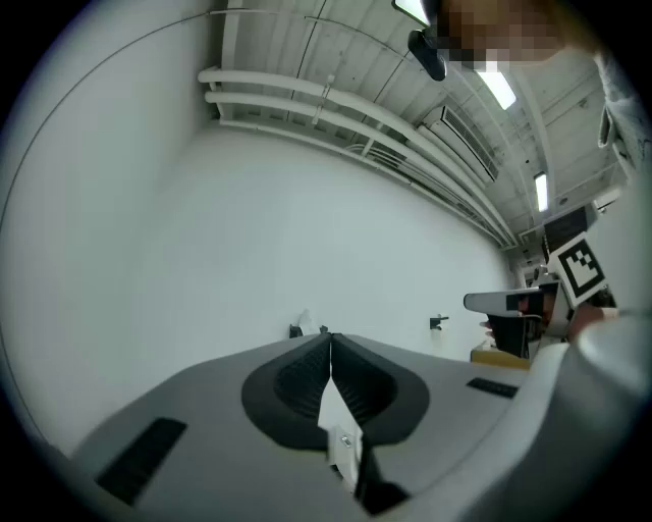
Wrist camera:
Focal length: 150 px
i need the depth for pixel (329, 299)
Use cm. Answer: Depth: 85 cm.
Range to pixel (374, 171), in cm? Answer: It's roughly 136 cm from the lens.
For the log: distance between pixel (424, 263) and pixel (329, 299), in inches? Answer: My estimate is 37 in.
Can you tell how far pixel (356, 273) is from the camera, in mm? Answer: 956 mm from the camera.
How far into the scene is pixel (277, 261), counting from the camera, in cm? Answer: The camera is 81 cm from pixel (277, 261).
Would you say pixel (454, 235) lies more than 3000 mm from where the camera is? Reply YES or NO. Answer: NO
